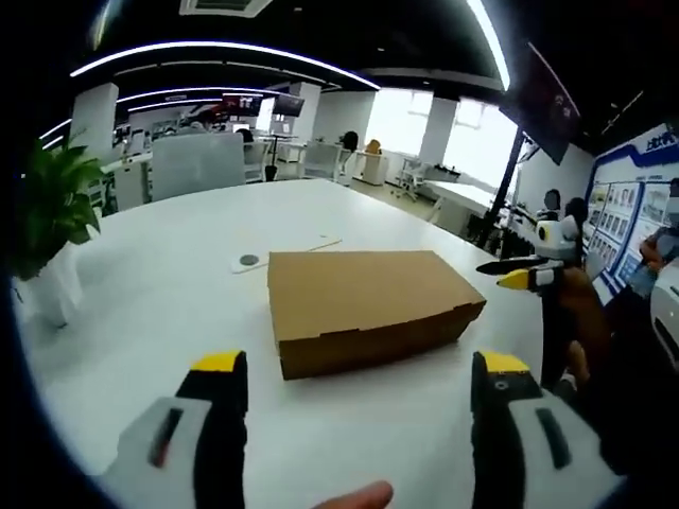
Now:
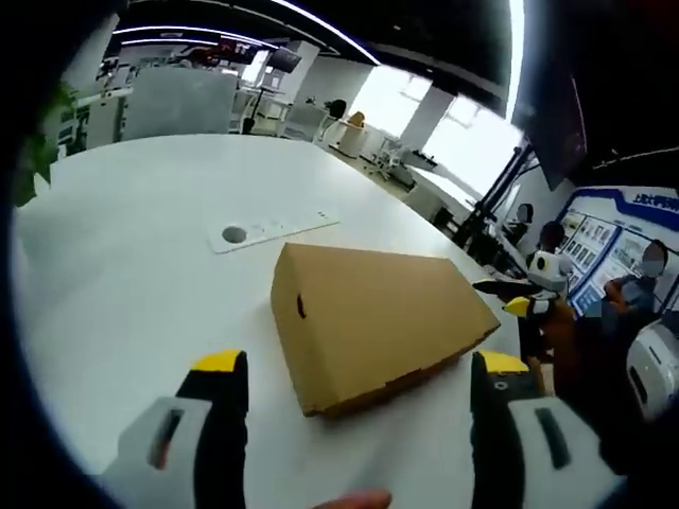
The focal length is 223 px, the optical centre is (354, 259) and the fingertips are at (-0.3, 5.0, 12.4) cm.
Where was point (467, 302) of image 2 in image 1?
[446, 281]
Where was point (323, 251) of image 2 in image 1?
[305, 256]
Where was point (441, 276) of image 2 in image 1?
[422, 263]
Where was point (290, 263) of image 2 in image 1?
[273, 268]
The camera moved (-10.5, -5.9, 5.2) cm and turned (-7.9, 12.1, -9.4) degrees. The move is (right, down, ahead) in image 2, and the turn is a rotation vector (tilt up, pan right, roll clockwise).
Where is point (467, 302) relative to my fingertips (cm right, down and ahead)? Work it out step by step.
Same point in image 1: (446, 281)
Lens distortion: too large to triangulate
Depth ≈ 29.6 cm
Right of the camera ≈ 16.8 cm
Down from the camera ≈ 6.5 cm
Offset = (right, down, depth) − fingertips = (16.8, 6.5, 29.6) − (-0.3, 5.0, 12.4) = (17.1, 1.5, 17.2) cm
Is that point where the fingertips would close? no
